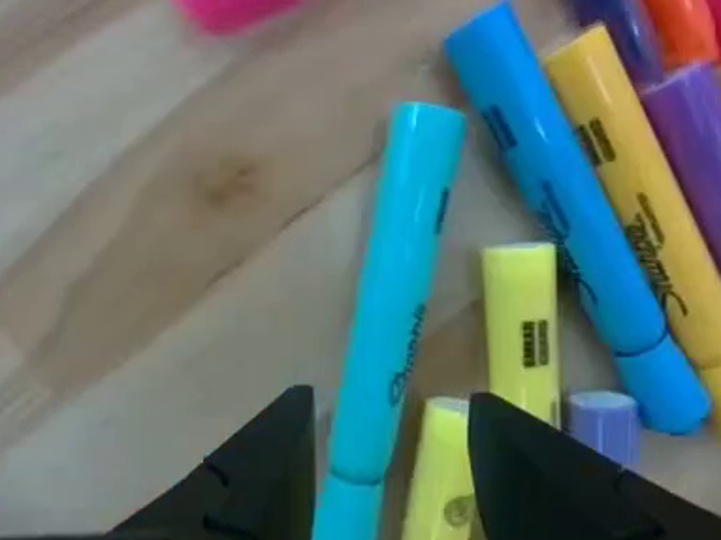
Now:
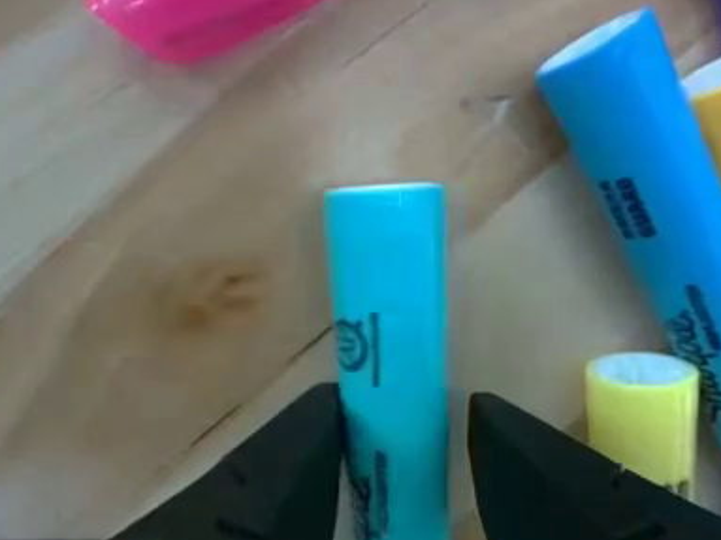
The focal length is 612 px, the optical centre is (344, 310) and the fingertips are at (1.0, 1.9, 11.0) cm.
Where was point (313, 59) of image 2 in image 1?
[300, 35]
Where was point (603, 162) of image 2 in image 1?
[482, 97]
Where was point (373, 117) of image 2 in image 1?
[337, 73]
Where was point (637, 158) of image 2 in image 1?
[501, 92]
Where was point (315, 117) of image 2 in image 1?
[300, 71]
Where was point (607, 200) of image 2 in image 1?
[487, 123]
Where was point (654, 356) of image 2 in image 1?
[531, 241]
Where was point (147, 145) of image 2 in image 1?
[190, 84]
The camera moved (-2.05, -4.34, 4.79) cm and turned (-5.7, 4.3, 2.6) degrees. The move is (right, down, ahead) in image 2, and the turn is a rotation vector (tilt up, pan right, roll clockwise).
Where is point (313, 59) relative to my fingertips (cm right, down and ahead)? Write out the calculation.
Same point in image 1: (300, 35)
Lens distortion: small
With the camera's turn undone = (300, 35) rotated by (5.7, -4.3, -2.6) degrees = (235, -41)
Disparity in y = -41 − 59 = -100 px
Pixels from centre = -41 − 310 = -351 px
Depth = (focal length × move down − pixels from centre × move ahead) ÷ disparity = (612 × (-4.34) − (-351) × 4.79) ÷ (-100) = (-2656.08 − (-1681.29)) ÷ (-100) = -974.79 ÷ (-100) = 9.7 cm
Right of the camera = (x − centre x) × depth ÷ focal length = (313 − 344) × 9.7 ÷ 612 = -0.5 cm
Down from the camera = (y − centre y) × depth ÷ focal length = (59 − 310) × 9.7 ÷ 612 = -4.0 cm
Offset = (right, down, depth) − fingertips = (-0.5, -4.0, 9.7) − (1.0, 1.9, 11.0) = (-1.5, -5.9, -1.3) cm
Between the fingers? no
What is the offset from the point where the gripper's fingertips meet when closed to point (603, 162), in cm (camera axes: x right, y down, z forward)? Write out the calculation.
Same point in image 1: (482, 97)
Lens distortion: small
With the camera's turn undone = (482, 97) rotated by (5.7, -4.3, -2.6) degrees = (428, 24)
Disparity in x = 428 − 603 = -175 px
Pixels from centre = 428 − 344 = 84 px
Depth = (focal length × move right − pixels from centre × move ahead) ÷ disparity = (612 × (-2.05) − 84 × 4.79) ÷ (-175) = (-1254.6 − 402.36) ÷ (-175) = -1656.96 ÷ (-175) = 9.5 cm
Right of the camera = (x − centre x) × depth ÷ focal length = (603 − 344) × 9.5 ÷ 612 = 4.0 cm
Down from the camera = (y − centre y) × depth ÷ focal length = (162 − 310) × 9.5 ÷ 612 = -2.3 cm
Offset = (right, down, depth) − fingertips = (4.0, -2.3, 9.5) − (1.0, 1.9, 11.0) = (3.0, -4.2, -1.5) cm
Between the fingers? no
